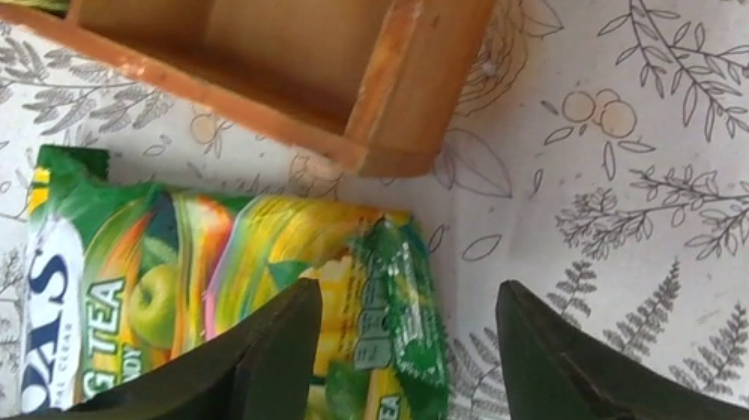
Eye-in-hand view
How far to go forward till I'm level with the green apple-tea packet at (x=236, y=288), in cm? 0.8 centimeters
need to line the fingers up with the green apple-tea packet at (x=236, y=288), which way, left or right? Left
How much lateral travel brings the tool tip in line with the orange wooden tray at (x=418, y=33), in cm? Right by 0.3 centimeters
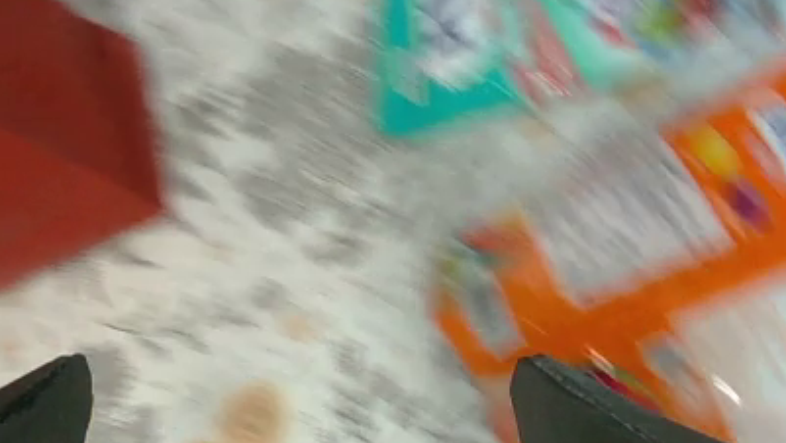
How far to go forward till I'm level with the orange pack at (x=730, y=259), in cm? 9.8 centimeters
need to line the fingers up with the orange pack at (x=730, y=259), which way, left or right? Right
